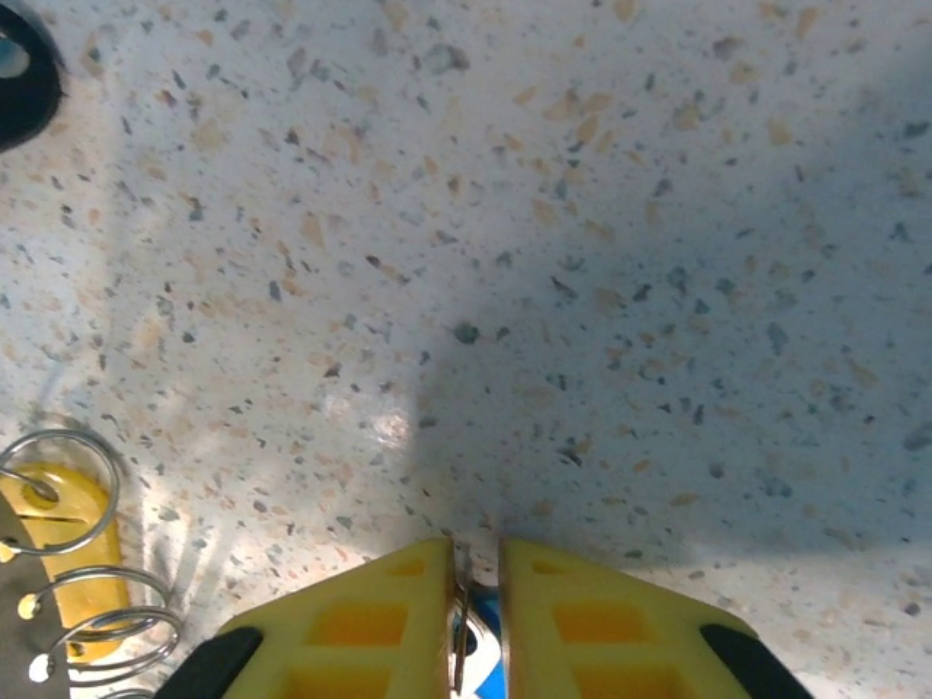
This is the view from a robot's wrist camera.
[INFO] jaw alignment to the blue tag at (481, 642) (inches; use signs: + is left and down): [0.0, 0.7]
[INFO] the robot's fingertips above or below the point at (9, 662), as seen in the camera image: above
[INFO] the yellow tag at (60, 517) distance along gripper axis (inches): 0.6
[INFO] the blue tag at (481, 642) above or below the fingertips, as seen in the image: below
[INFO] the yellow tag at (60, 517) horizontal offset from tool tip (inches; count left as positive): 3.2
